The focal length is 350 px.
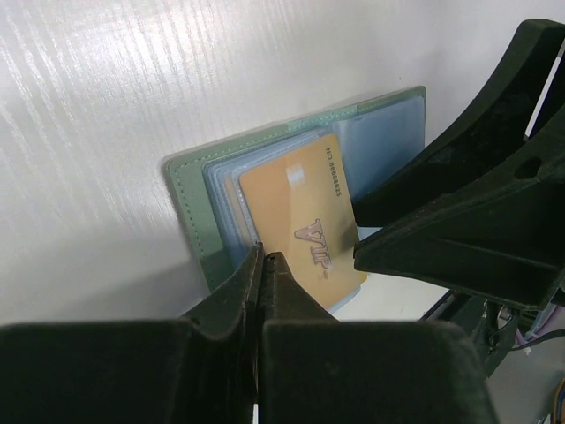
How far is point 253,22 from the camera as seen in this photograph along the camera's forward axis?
0.470 ft

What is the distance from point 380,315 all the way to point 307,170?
0.428ft

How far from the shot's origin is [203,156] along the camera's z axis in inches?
5.47

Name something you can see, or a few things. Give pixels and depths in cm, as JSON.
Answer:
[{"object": "golden-tan card", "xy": [300, 222], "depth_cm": 16.0}]

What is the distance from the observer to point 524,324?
1.421 ft

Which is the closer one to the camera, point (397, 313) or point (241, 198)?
point (241, 198)

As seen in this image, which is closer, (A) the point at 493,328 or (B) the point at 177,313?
(B) the point at 177,313

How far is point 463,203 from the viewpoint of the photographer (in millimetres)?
134

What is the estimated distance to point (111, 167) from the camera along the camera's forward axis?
4.77 inches

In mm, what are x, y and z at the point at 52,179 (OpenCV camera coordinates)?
(-76, -12, 111)

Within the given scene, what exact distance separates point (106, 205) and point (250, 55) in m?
0.084

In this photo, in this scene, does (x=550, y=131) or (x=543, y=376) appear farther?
(x=543, y=376)

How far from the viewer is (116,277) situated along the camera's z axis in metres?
0.129

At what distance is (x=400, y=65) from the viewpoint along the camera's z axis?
7.96 inches

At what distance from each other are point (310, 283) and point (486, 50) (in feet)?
0.749

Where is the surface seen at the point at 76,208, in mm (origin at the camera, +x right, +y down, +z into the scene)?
(-71, -3, 117)

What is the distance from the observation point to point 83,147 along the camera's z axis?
115 millimetres

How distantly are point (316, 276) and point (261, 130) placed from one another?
7.5 cm
